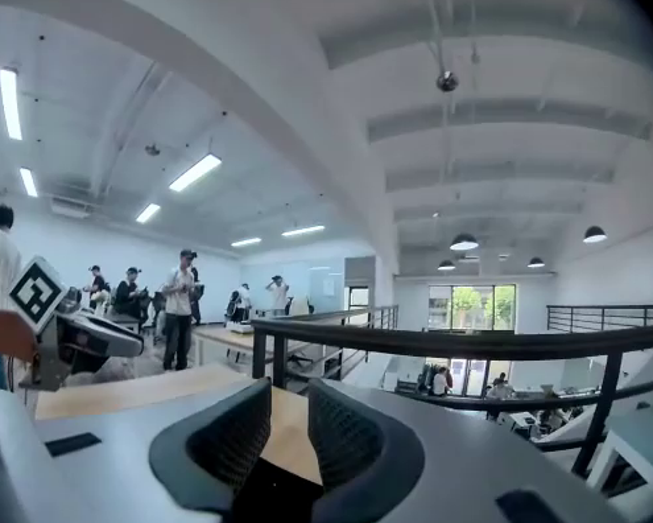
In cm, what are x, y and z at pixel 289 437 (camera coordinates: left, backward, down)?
(7.6, -38.7, 44.6)

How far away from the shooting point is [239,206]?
16.229ft

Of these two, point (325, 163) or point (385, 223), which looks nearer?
point (325, 163)

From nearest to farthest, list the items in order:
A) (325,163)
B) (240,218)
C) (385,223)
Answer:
(325,163)
(385,223)
(240,218)

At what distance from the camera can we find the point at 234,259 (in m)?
5.982

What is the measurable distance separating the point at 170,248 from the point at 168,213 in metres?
1.064

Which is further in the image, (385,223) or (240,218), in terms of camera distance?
(240,218)

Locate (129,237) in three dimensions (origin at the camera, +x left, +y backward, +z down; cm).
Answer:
(507.3, -369.8, -79.9)

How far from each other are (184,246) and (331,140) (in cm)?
551.9

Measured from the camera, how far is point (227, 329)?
1.779 metres

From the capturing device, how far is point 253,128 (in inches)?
42.56

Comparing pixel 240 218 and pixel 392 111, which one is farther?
pixel 240 218

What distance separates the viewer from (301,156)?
1393 mm

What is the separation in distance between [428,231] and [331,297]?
3266 millimetres

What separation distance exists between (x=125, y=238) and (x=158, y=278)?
142.9cm

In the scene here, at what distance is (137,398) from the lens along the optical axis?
0.367m

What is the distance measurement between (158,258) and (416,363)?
7848 mm

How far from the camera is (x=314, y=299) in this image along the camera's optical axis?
525.6 centimetres

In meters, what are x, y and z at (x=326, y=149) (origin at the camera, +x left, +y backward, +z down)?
(-0.023, -1.601, -0.942)

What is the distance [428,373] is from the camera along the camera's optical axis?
4758mm

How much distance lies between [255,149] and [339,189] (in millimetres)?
2212

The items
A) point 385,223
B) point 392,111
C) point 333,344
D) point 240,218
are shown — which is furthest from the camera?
point 240,218

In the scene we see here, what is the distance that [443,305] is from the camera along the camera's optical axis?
5.240 meters
